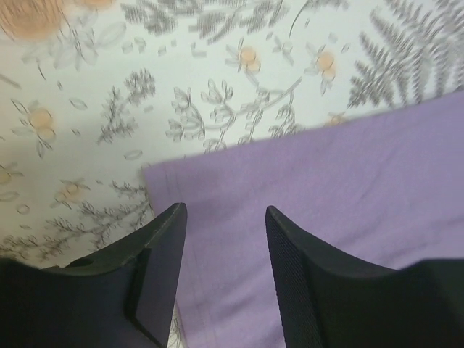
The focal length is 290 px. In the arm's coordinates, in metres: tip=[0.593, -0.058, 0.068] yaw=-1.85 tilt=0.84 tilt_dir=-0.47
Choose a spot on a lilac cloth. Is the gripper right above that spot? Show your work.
Lilac cloth: at (374, 184)
Spot straight below the gripper: (209, 198)
Error right in the image: about 0.130 m
Error up in the image: about 0.008 m
Image right, in the arm's axes = (cos(yaw), sin(yaw)) = (cos(-1.85), sin(-1.85)) = (-0.276, -0.961)
Image up, in the arm's axes = (-sin(yaw), cos(yaw)) = (0.961, -0.276)
Move = error right * image right + error up * image up = 0.130 * (-0.276, -0.961) + 0.008 * (0.961, -0.276) = (-0.028, -0.127) m
Target = tip + move = (0.593, -0.058) + (-0.028, -0.127) = (0.565, -0.185) m
Length of the move = sqrt((-0.028)^2 + (-0.127)^2) = 0.130 m
Lined up (within 0.02 m)? 0.130 >= 0.02, so no
